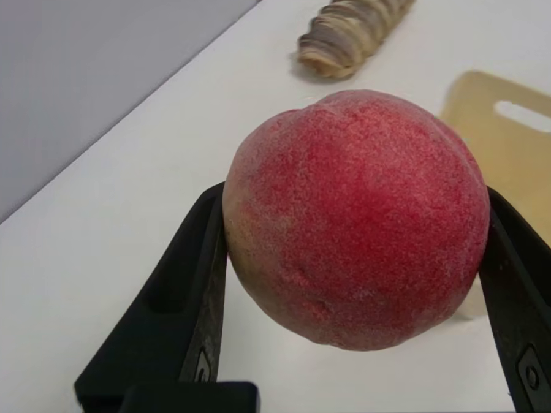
In the real scene, the spot at [194, 121] and the spot at [497, 79] are separated by 307 millimeters, point to point.
The nearer to the camera, of the spot at [400, 159] and the spot at [104, 127], is the spot at [400, 159].
Of the spot at [497, 79] and the spot at [269, 161], the shallower in depth is the spot at [269, 161].
Comparing the spot at [415, 179] with the spot at [194, 121], the nearer to the camera is the spot at [415, 179].
Looking through the camera, the spot at [332, 57] is about 374 millimeters away.
